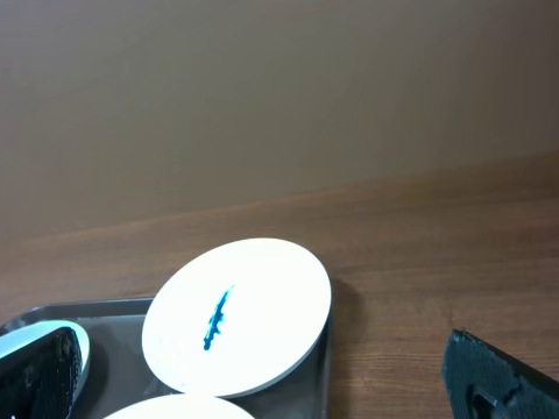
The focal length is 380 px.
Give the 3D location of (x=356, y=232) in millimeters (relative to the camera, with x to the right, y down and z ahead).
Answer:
(98, 29, 487)

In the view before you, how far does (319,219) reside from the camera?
1.763 feet

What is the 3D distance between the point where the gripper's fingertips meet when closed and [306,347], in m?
0.218

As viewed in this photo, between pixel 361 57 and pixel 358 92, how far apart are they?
4.7 centimetres

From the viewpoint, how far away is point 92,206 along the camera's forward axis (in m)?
0.683

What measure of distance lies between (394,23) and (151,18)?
1.084 ft

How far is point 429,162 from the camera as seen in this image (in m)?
0.584

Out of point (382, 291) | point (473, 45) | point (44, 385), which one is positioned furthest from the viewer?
point (473, 45)

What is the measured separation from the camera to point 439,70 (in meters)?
0.520

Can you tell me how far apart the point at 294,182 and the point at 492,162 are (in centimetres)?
29.7

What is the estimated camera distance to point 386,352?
1.023 ft

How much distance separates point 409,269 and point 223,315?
197 mm

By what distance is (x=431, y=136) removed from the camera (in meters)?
0.565

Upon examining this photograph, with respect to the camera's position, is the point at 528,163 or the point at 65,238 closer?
the point at 528,163

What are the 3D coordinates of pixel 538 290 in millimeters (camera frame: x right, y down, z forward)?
(224, 70, 336)

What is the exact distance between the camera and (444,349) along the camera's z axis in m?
0.303

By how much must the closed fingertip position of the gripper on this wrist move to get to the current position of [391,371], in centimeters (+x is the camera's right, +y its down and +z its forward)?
(9.1, 9.1, 20.0)

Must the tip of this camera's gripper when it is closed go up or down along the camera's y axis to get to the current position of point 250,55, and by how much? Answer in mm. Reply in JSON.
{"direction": "up", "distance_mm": 253}

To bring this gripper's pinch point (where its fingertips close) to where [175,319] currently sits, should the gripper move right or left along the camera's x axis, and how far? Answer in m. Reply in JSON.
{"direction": "left", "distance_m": 0.100}

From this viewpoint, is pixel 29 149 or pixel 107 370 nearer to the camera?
pixel 107 370

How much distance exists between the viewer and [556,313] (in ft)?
1.017

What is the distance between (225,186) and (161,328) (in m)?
0.317

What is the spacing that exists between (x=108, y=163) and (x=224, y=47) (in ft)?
0.932

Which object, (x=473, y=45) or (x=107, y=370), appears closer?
(x=107, y=370)

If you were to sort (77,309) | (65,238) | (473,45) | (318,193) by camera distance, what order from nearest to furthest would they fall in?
(77,309) < (473,45) < (318,193) < (65,238)

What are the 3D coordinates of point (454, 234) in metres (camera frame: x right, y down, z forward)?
(0.198, 0.028, 0.436)

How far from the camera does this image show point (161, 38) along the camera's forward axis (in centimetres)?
53.1
